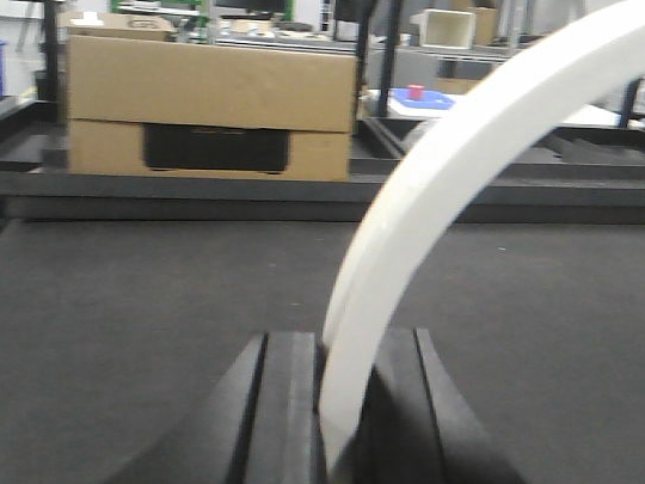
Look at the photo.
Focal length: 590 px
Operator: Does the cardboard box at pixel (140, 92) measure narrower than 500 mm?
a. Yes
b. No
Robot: a
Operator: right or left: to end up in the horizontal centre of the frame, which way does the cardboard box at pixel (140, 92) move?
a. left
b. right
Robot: b
